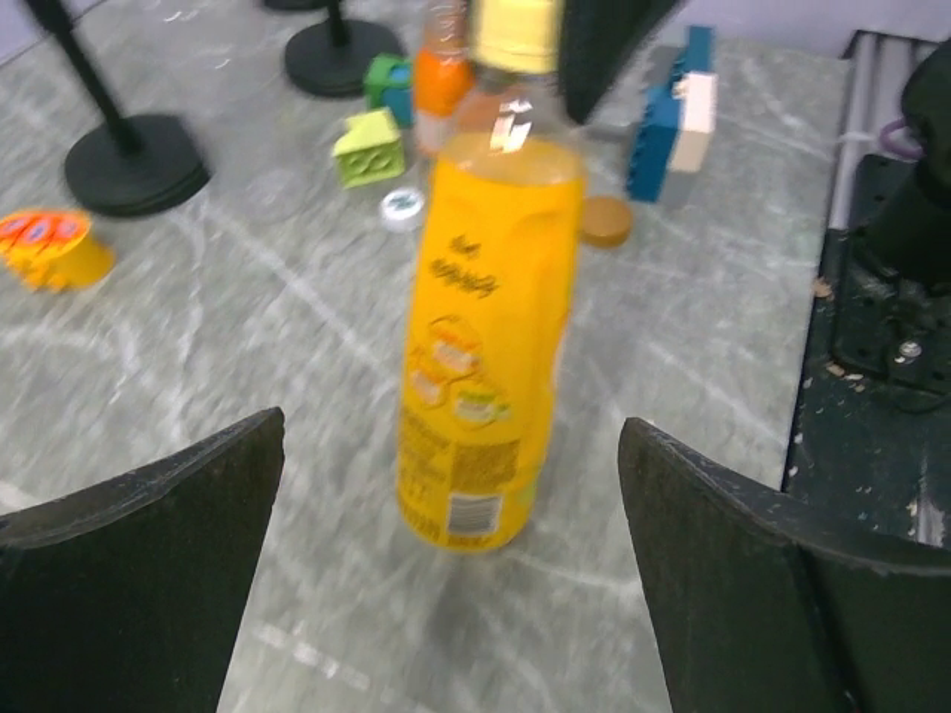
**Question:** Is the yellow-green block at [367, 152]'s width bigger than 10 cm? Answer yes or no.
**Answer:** No.

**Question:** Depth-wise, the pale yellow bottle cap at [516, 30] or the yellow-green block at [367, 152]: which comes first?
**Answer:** The pale yellow bottle cap.

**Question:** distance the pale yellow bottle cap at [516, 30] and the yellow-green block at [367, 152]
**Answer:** ~29 cm.

